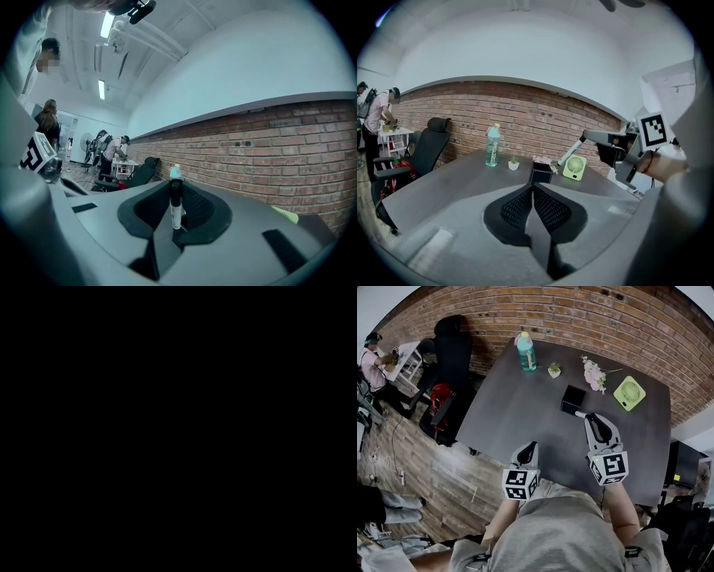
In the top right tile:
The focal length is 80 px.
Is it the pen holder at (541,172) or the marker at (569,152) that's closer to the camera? The marker.
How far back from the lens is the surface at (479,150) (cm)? 73 cm.
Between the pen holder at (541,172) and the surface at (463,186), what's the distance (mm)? 345 mm.
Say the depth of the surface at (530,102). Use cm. 77 cm.
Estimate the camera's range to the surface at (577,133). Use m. 0.86 m.
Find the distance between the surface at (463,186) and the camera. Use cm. 27 cm.
